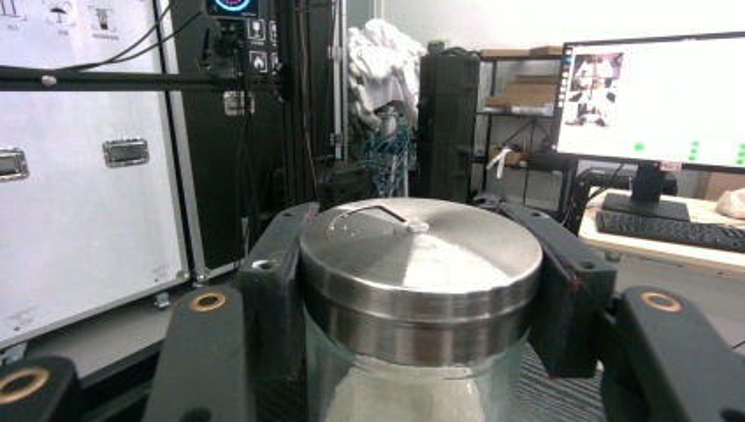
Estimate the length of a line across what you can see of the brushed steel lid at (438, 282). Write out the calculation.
Real size ≈ 4.6 cm
Endpoints: (303, 282), (536, 282)
Size in the image = 536 − 303 = 233 px
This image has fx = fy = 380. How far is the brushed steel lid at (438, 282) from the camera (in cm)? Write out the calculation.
Distance = focal length × real size / size in the image = 380 × 4.6 / 233 = 7.5 cm
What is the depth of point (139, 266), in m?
1.65
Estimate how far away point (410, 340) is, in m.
0.07
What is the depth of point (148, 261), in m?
1.67
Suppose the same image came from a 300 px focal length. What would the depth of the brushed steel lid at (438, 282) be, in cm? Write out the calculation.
Distance = focal length × real size / size in the image = 300 × 4.6 / 233 = 5.9 cm
